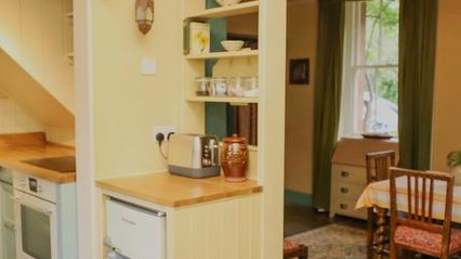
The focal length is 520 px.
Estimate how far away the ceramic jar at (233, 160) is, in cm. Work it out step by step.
Endpoints: (234, 134), (234, 180)
Physical span ≈ 22.2 cm
Span in pixels = 180 - 134 = 46 px
Depth = focal length × physical span / span in pixels = 520 × 22.2 / 46 = 251.0 cm
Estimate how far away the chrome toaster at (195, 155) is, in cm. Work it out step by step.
Endpoints: (164, 154), (220, 154)
Physical span ≈ 28.6 cm
Span in pixels = 220 - 164 = 56 px
Depth = focal length × physical span / span in pixels = 520 × 28.6 / 56 = 265.6 cm
